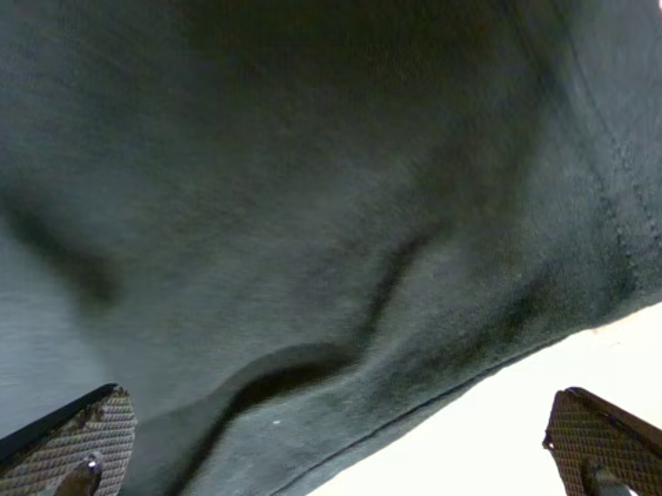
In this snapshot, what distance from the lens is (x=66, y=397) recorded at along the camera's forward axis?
0.138 m

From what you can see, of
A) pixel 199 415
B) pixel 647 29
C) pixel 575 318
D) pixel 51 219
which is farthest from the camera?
pixel 199 415

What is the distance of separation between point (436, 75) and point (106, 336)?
0.106 metres

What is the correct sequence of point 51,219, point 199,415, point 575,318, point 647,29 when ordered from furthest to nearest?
point 199,415
point 575,318
point 51,219
point 647,29

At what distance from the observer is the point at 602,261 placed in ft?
0.363

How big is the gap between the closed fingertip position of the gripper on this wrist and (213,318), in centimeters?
4.4

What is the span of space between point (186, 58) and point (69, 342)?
8.7cm

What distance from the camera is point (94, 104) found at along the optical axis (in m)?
0.086

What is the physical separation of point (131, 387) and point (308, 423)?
0.055 meters

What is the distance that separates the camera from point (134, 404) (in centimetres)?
14.0

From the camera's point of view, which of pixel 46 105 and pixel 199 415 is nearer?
pixel 46 105

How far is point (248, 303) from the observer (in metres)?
0.116

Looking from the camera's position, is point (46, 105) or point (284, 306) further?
point (284, 306)

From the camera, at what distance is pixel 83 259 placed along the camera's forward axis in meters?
0.107

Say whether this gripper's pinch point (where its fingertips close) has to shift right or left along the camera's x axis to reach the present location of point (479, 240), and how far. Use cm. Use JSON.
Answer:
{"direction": "right", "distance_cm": 3.4}

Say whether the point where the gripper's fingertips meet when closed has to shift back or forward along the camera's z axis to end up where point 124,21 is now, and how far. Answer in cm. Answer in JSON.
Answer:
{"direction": "back", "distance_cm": 1.7}

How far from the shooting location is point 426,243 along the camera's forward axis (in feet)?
0.349

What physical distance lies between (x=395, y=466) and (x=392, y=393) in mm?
48

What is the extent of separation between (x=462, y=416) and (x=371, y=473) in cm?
4.5

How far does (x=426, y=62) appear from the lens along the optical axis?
0.272 ft

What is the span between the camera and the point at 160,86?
0.277ft

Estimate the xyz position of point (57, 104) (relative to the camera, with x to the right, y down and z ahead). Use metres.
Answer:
(-0.052, -0.028, 0.086)

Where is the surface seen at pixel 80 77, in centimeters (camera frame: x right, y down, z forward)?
(-4.6, -3.2, 8.3)

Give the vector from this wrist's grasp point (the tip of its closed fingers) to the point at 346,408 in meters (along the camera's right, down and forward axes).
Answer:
(0.003, 0.016, 0.045)

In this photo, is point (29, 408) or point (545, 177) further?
point (29, 408)

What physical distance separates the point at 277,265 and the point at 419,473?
112 millimetres

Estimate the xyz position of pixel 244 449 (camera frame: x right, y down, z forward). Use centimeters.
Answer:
(-2.9, 6.8, 15.0)
